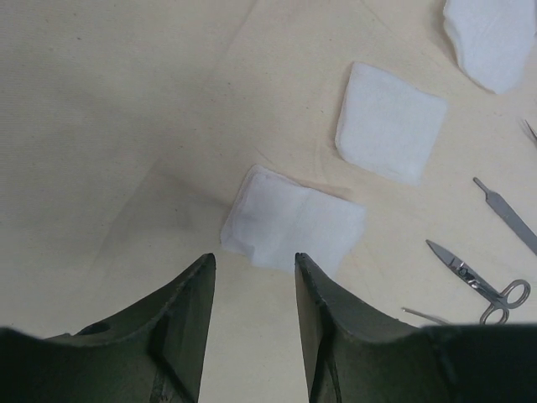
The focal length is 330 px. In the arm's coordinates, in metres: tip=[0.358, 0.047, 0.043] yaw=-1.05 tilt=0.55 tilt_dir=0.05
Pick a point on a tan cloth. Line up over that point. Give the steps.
Tan cloth: at (143, 107)
Where the gripper would land: (243, 231)
Offset right in the image ~ -0.042 m
Offset up in the image ~ 0.065 m
Image right, in the arm's axes = (cos(yaw), sin(yaw)) = (cos(-1.05), sin(-1.05)) = (0.498, -0.867)
Image up, in the arm's axes = (-sin(yaw), cos(yaw)) = (0.867, 0.498)
Move = offset right * image right + offset up * image up = -0.042 * (0.498, -0.867) + 0.065 * (0.867, 0.498) = (0.035, 0.069) m
Goal = tip + move = (0.358, 0.047) + (0.035, 0.069) = (0.393, 0.116) m
Length of the move = sqrt(0.035**2 + 0.069**2) = 0.077 m
Lined up before moving (within 0.02 m)? 0.077 >= 0.02, so no
